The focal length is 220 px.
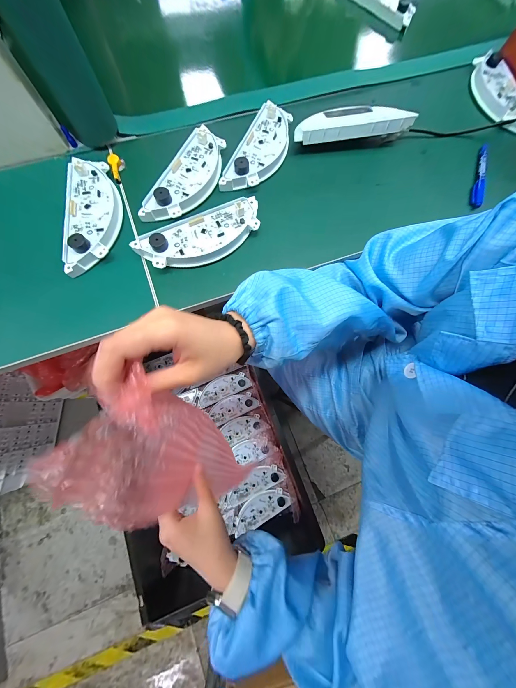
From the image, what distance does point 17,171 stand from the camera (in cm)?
33.0

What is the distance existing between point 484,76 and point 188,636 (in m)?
1.784

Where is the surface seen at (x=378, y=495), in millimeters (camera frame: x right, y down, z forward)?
(137, 172, 254)

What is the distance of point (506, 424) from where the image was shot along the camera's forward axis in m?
0.158

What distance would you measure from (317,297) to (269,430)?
498 mm

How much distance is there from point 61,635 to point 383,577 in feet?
4.471

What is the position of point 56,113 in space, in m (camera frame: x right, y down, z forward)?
(-0.276, -0.316, 0.306)

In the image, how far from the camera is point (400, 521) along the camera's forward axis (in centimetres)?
21.9

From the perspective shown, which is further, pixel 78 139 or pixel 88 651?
pixel 88 651

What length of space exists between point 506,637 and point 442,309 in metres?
0.242

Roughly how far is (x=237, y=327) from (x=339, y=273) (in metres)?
0.160

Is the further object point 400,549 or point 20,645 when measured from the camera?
point 20,645

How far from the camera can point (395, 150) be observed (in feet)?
1.240

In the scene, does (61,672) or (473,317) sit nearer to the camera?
(473,317)

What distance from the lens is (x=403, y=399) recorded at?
0.844ft

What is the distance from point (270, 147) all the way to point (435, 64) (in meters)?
0.401

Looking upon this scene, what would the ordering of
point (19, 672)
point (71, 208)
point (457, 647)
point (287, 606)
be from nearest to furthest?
point (457, 647), point (287, 606), point (71, 208), point (19, 672)

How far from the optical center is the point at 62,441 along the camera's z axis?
0.976 m

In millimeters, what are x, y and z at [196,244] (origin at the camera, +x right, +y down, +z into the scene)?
(-82, -133, 298)

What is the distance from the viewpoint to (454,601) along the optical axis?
16.0 cm

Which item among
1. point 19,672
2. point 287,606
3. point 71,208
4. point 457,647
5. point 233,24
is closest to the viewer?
point 457,647

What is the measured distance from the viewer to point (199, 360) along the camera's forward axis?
0.183 meters

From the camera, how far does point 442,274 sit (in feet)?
0.747
